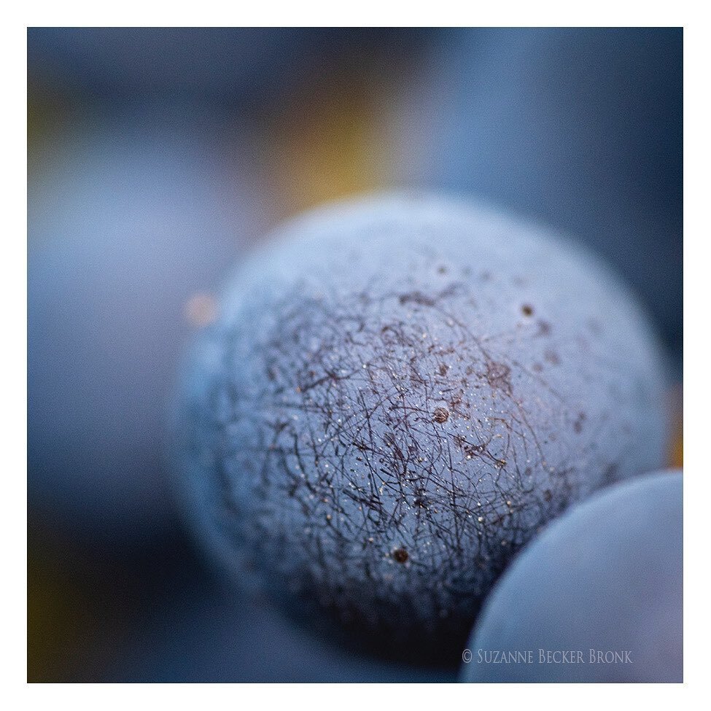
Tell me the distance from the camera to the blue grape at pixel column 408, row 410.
2.9 cm

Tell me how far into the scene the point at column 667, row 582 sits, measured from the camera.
2.8 cm

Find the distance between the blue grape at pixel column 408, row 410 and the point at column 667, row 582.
0.9 cm

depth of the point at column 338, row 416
2.9 cm

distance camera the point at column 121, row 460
4.1 cm

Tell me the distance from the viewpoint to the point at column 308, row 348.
3.0 cm

